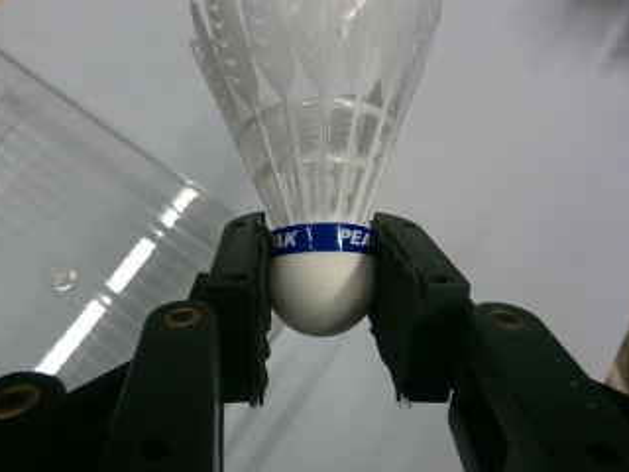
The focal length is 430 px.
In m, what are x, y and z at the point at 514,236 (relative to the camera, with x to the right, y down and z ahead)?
(0.134, 0.001, 0.300)

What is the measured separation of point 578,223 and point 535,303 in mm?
69

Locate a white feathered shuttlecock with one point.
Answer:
[319, 168]

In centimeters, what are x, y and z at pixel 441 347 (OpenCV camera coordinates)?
(2.2, 2.0, 7.7)

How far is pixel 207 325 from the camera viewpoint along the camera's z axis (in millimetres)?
68

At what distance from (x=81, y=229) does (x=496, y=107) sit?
305mm

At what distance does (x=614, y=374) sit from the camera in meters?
0.333

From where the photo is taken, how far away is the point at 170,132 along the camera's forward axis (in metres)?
0.287

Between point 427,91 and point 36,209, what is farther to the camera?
point 427,91

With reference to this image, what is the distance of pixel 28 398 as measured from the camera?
0.180ft

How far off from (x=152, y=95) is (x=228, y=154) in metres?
0.071

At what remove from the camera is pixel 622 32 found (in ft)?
1.194

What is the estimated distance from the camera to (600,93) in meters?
0.344

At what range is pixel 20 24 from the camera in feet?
0.964

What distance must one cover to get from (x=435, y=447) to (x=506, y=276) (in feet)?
0.385

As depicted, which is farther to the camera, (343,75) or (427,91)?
(427,91)

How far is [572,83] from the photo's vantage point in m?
0.343

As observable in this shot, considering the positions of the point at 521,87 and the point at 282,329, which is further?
the point at 521,87
